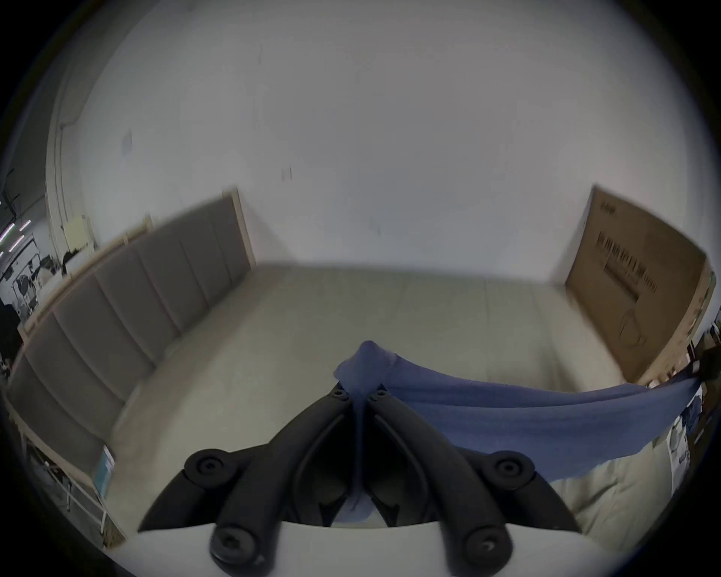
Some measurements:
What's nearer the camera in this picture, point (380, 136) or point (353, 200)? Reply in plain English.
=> Point (380, 136) is in front.
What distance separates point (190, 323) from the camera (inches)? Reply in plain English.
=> Estimated at 22.3 inches.
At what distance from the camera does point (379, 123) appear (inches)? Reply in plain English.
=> Approximately 21.7 inches.
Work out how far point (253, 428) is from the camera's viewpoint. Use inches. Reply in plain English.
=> Somewhere near 12.6 inches.
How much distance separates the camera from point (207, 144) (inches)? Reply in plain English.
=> Point (207, 144) sits about 24.9 inches away.
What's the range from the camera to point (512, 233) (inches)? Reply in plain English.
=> 25.9 inches or so.
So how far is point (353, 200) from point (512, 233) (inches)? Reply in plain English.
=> Around 24.0 inches.
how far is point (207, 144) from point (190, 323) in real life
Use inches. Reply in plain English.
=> Estimated: 30.2 inches.
